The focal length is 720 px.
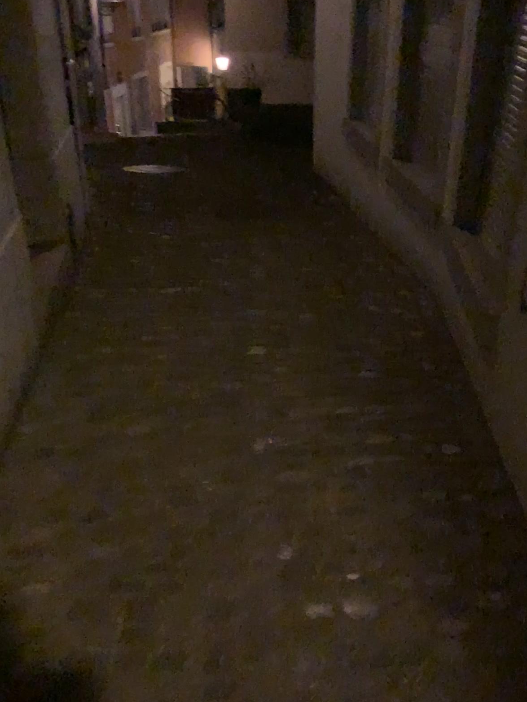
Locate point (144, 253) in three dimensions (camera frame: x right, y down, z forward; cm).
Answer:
(-80, -66, 487)

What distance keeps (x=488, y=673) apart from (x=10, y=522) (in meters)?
1.39

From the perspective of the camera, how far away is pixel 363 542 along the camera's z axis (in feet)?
6.64

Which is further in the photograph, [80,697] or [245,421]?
[245,421]

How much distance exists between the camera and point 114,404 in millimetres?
2840

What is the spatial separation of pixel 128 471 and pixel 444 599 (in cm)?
111

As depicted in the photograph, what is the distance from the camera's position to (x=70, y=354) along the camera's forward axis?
10.9 ft

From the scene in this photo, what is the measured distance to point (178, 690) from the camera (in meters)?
1.57

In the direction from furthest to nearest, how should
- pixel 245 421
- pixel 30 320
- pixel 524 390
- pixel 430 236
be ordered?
pixel 430 236 > pixel 30 320 > pixel 245 421 > pixel 524 390

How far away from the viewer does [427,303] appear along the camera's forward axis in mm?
3830

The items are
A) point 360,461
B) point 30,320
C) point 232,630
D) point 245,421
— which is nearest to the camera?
point 232,630

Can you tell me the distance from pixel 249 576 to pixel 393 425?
0.96m

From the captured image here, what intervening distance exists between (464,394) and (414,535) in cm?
93

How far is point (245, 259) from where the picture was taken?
4.74 metres

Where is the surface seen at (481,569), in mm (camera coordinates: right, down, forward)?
(582, 584, 1891)

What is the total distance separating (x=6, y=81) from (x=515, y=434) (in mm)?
3042

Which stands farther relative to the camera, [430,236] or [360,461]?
[430,236]

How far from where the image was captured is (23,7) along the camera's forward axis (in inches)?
150

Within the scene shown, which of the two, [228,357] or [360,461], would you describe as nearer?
[360,461]

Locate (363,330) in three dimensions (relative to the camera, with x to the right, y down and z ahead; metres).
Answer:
(0.49, -0.10, 3.53)

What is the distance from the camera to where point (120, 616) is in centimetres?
178

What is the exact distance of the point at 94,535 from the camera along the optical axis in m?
2.08

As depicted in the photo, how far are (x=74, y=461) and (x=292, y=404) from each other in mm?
871
